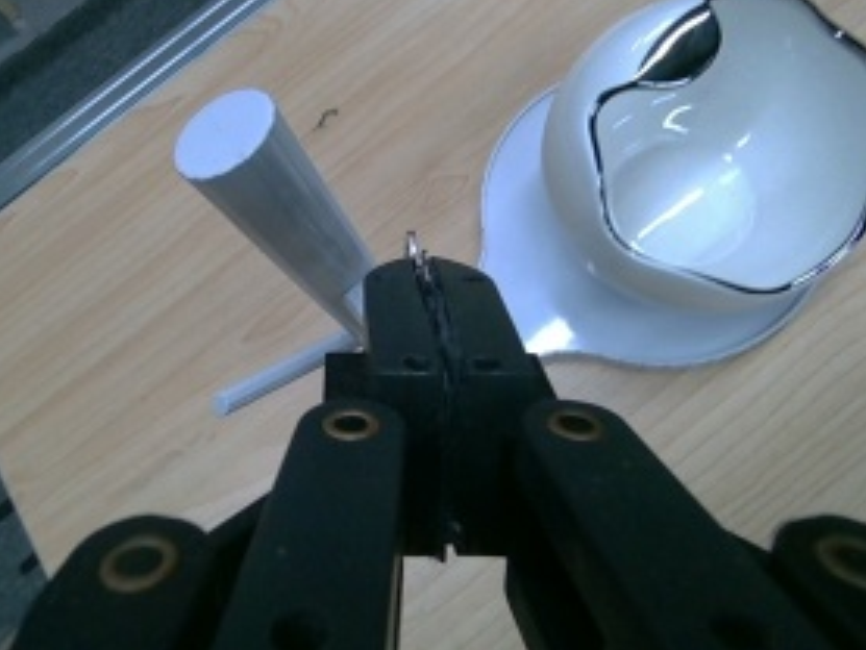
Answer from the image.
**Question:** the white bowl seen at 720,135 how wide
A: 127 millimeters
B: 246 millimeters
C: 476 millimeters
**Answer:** A

